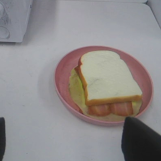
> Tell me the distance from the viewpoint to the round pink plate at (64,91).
Approximately 0.43 m.
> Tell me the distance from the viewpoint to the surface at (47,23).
Approximately 0.59 m.
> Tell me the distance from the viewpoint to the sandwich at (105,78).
Approximately 0.41 m.
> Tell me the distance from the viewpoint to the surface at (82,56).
Approximately 0.44 m.
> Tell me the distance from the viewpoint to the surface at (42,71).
Approximately 0.47 m.
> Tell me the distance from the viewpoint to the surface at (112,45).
Approximately 0.55 m.
